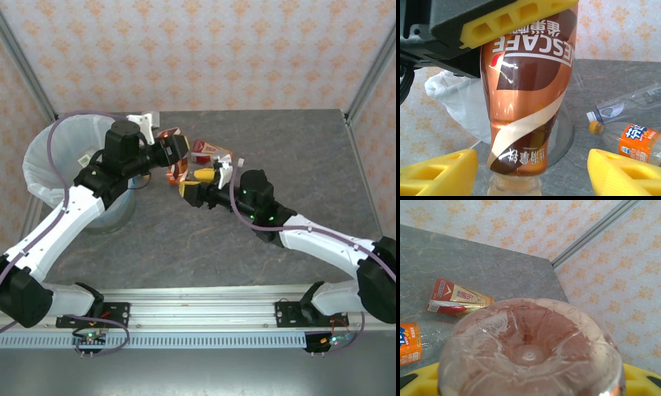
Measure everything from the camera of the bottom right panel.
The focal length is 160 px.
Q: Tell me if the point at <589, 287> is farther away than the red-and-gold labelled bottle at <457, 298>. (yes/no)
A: Yes
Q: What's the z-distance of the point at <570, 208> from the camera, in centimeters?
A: 58.0 cm
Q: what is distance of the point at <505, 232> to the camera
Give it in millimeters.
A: 574 mm
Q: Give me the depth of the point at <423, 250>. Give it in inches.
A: 16.5 in
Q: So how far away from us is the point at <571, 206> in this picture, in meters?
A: 0.570 m
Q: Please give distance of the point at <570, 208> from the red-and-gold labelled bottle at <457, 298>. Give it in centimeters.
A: 50.5 cm
